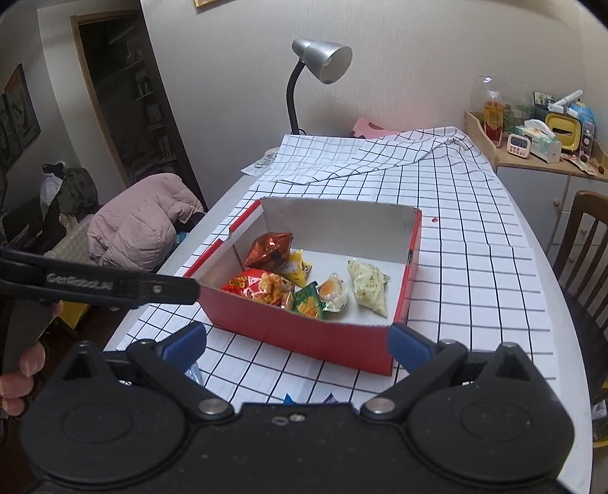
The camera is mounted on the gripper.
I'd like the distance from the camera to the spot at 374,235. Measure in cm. Approximately 43.8cm.
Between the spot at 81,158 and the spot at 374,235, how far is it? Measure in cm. Approximately 209.1cm.
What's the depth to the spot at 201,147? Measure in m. Approximately 1.226m.
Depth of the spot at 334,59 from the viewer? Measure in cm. Approximately 63.3cm.
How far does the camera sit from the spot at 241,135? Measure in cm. Approximately 113.5cm.
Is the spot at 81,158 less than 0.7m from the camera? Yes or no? No.
